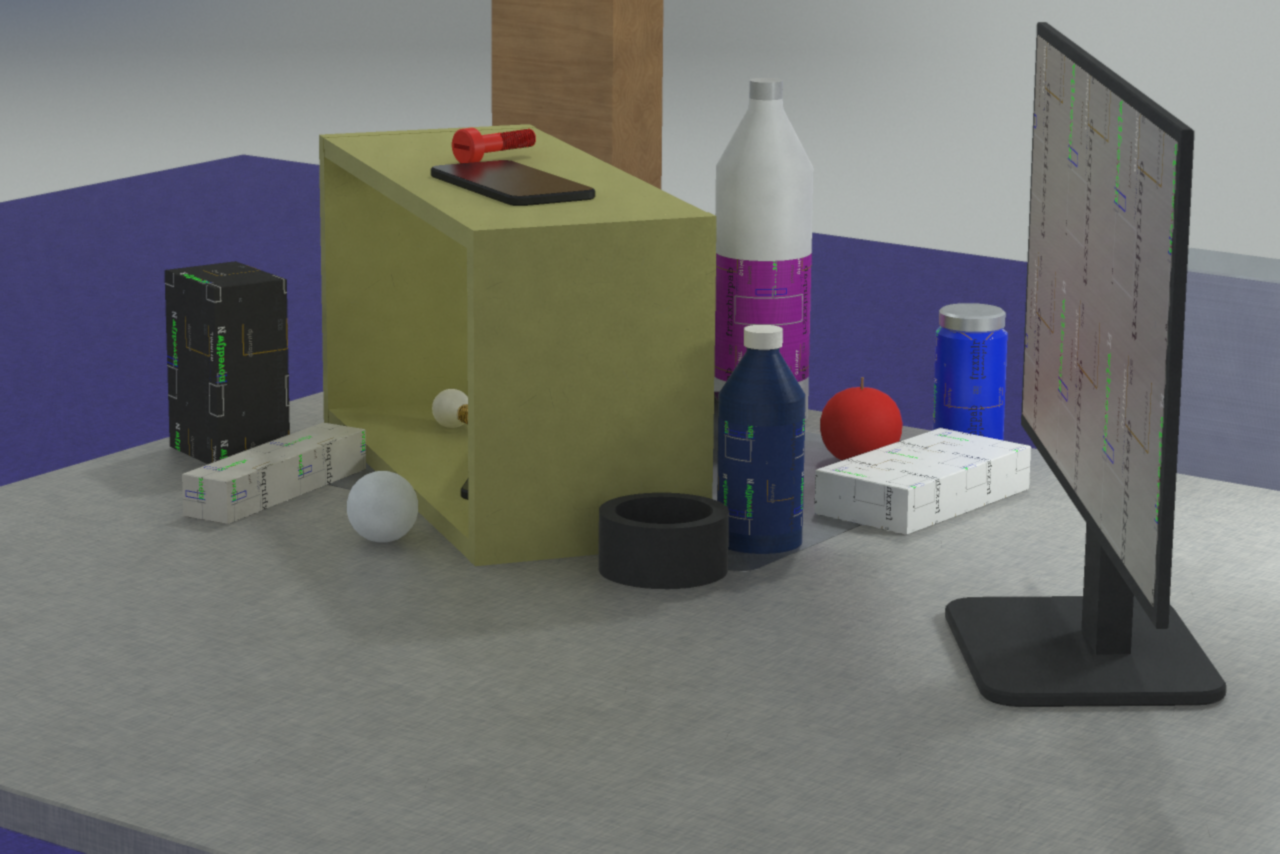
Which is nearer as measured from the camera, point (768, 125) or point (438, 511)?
point (438, 511)

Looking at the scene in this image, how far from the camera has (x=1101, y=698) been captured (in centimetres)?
215.1

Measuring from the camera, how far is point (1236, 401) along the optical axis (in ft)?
18.27

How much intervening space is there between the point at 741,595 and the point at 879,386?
404.2cm

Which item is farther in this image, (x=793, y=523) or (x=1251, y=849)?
(x=793, y=523)

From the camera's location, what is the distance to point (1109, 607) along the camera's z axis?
222.2cm

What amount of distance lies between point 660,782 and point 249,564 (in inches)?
22.08

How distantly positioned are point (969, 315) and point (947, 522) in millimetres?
238

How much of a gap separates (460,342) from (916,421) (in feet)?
10.89

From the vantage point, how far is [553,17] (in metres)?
4.42

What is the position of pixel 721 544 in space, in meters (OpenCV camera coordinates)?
(0.062, 0.090, 2.419)

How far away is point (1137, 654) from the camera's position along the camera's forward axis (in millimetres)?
2231

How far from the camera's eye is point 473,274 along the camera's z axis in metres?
2.40

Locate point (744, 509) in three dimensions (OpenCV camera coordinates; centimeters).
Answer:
(8.2, 6.5, 248.6)

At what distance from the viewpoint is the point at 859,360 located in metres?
6.62

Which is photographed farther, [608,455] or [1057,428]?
[608,455]

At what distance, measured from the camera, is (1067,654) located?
7.314 feet
